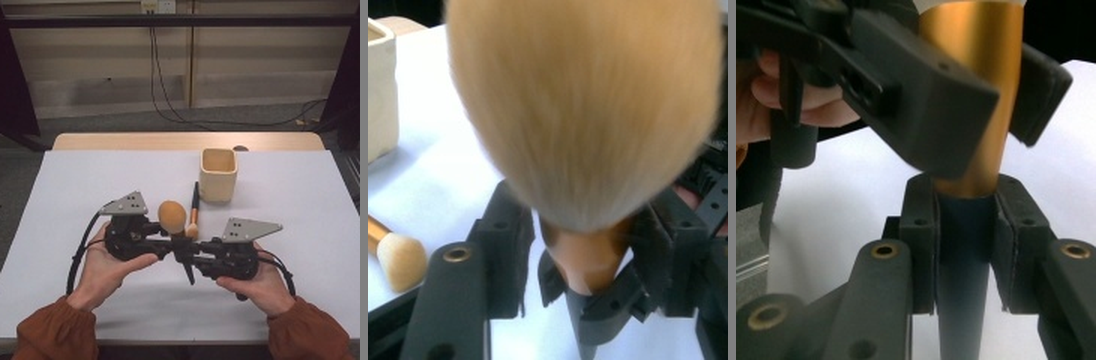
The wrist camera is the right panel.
Prompt: Ranking the gold ferrule at [997, 51] and the dark handle at [964, 285] by distance from the camera, which comes out farther?
Response: dark handle

Prompt: How far does pixel [975, 332] lie from the point of view of this shot, in cm? Number only.
Response: 10.4

Prompt: Camera-to-pixel [1036, 126] range, in cm? Number only.
Response: 8.9

Prompt: How far apart, point to point, are pixel [921, 105] and pixel [897, 17], in cm? Number only.
Response: 7.5

Prompt: Report the depth difference of pixel [1080, 171] with respect to pixel [921, 105]. [cm] Number only.
Response: 22.1

Prompt: Estimate the camera's range to pixel [1026, 321]. [cm] Number only.
Response: 18.6

Prompt: Ranking pixel [1030, 54] and pixel [897, 17] by distance from the camera, which comes out farther?
Response: pixel [897, 17]

